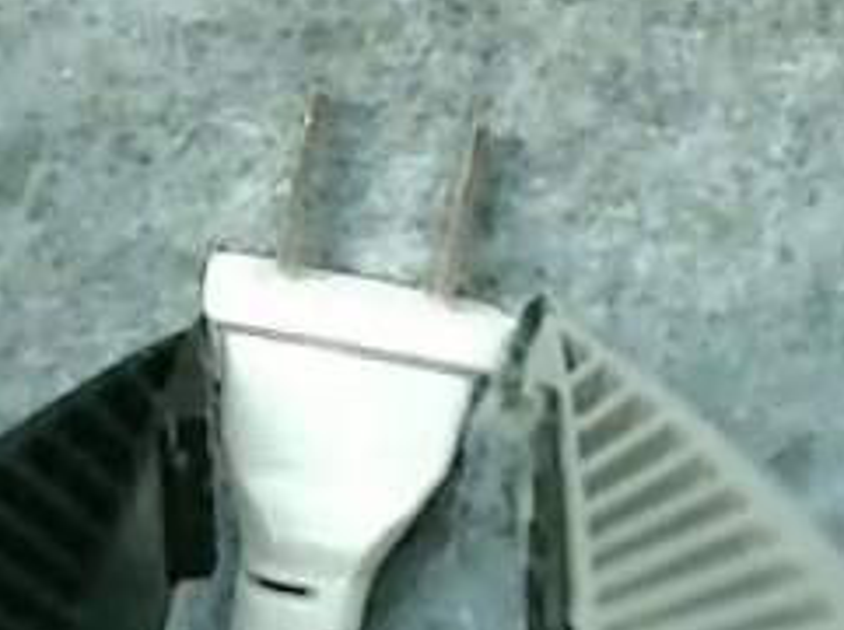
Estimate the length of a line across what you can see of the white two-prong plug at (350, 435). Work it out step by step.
Physical size ≈ 1.9 cm
Endpoints: (218, 439), (459, 433)
Size in the image = √((459 − 218)² + (439 − 433)²) = 241 px
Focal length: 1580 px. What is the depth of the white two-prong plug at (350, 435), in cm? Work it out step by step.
Distance from the camera = focal length × physical size ÷ size in the image = 1580 × 1.9 ÷ 241 = 12.5 cm
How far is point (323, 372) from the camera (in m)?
0.124
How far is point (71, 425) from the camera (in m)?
0.114
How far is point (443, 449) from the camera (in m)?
0.124
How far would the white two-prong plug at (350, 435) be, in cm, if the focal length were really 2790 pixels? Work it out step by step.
Distance from the camera = focal length × physical size ÷ size in the image = 2790 × 1.9 ÷ 241 = 22.0 cm
